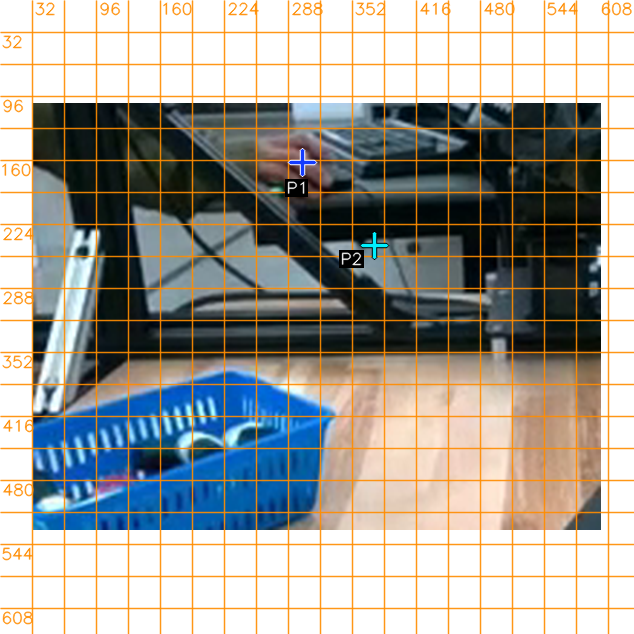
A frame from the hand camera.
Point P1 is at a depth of 3.8 feet.
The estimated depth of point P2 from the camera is 4.1 feet.
